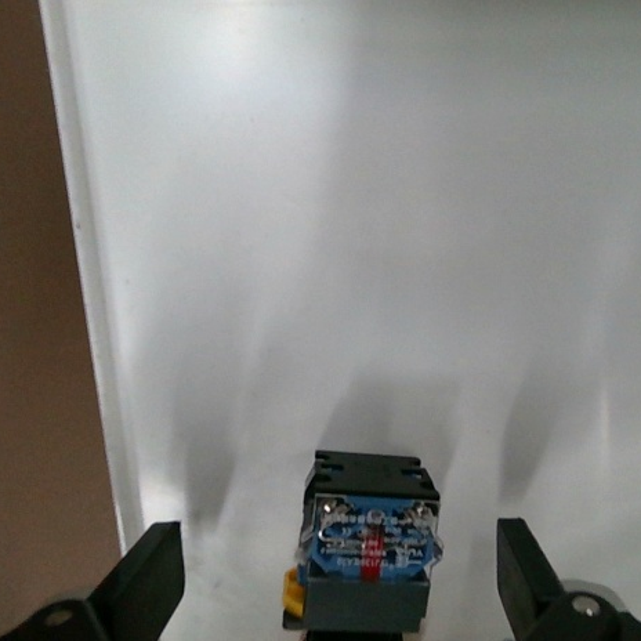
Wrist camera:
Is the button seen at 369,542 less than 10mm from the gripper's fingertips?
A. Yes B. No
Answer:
B
